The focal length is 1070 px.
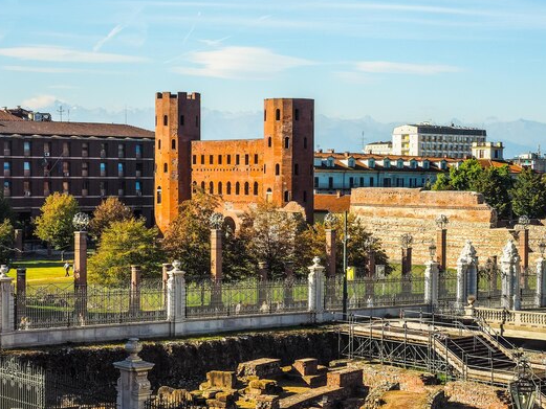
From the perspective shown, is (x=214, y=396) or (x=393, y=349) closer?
(x=214, y=396)

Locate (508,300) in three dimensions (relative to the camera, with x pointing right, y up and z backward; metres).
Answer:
(10.03, -4.10, -45.65)

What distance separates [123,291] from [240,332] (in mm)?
4929

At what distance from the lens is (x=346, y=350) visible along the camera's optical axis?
38.3 metres

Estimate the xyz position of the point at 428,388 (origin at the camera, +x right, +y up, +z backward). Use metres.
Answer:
(4.53, -5.39, -31.35)

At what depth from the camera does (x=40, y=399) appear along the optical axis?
2175 centimetres

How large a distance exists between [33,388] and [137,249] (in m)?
31.3

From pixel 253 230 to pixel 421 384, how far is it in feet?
86.4

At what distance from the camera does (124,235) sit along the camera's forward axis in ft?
176

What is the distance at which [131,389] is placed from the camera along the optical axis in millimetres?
19743

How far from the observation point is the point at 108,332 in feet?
110

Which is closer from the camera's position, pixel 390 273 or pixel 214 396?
pixel 214 396

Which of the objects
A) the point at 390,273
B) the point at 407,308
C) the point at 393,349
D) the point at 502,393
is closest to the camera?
the point at 502,393

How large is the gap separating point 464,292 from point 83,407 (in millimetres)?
26278

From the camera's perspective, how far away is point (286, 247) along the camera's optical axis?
5664 cm

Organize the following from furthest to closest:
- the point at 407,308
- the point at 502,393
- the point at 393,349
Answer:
1. the point at 407,308
2. the point at 393,349
3. the point at 502,393

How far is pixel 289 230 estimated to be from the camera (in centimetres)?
5773

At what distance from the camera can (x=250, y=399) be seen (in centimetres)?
3097

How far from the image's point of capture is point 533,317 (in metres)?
40.9

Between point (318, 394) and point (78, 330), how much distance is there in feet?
25.0

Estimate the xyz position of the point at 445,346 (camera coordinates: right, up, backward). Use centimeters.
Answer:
(560, -462, -3475)

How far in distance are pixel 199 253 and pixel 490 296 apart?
1558cm

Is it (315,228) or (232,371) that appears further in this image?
(315,228)
